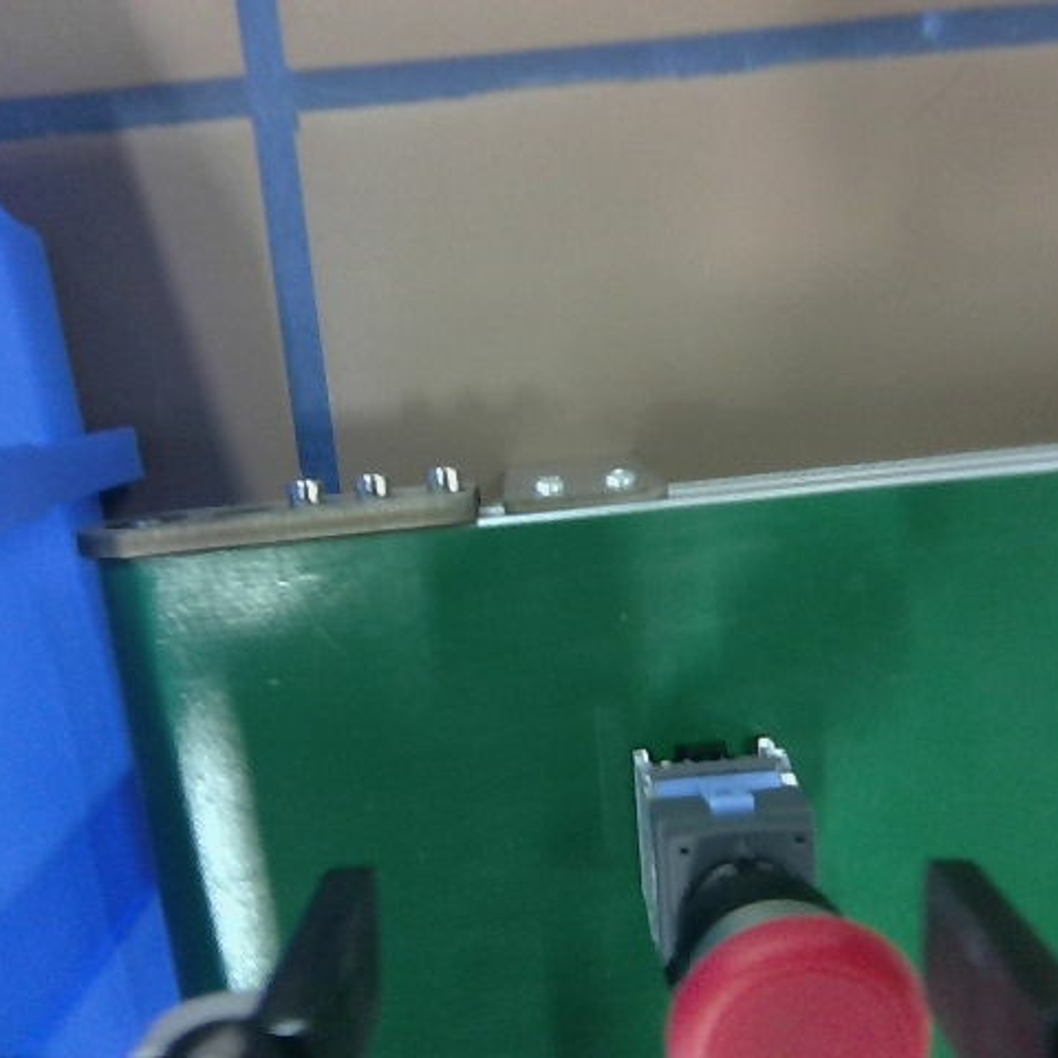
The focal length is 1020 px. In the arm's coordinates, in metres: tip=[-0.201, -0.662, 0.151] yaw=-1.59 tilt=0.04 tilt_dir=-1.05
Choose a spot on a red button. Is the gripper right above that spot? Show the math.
Red button: pixel (818, 986)
Spot straight below the gripper: (607, 751)
Gap right in the image ~ 0.030 m
Gap up in the image ~ -0.020 m
Image right, in the arm's axes = (cos(yaw), sin(yaw)) = (cos(-1.59), sin(-1.59)) = (-0.019, -1.000)
Image up, in the arm's axes = (-sin(yaw), cos(yaw)) = (1.000, -0.019)
Move = gap right * image right + gap up * image up = 0.030 * (-0.019, -1.000) + (-0.020) * (1.000, -0.019) = (-0.021, -0.030) m
Goal = tip + move = (-0.201, -0.662) + (-0.021, -0.030) = (-0.222, -0.692) m
Length of the move = sqrt((-0.021)**2 + (-0.030)**2) = 0.037 m
Lined up (within 0.02 m)? 0.037 >= 0.02, so no
